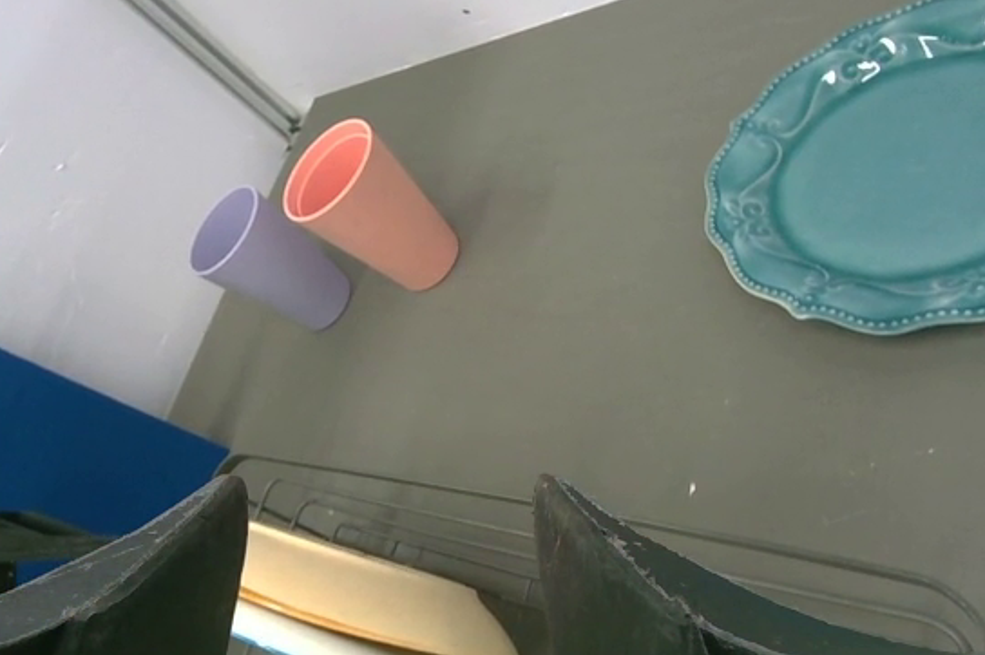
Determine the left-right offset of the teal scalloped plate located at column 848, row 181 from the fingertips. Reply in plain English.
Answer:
24.6 cm to the right, roughly.
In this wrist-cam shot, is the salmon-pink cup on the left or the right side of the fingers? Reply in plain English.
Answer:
Left.
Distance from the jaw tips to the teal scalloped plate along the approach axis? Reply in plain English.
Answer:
That'd be 25.7 cm.
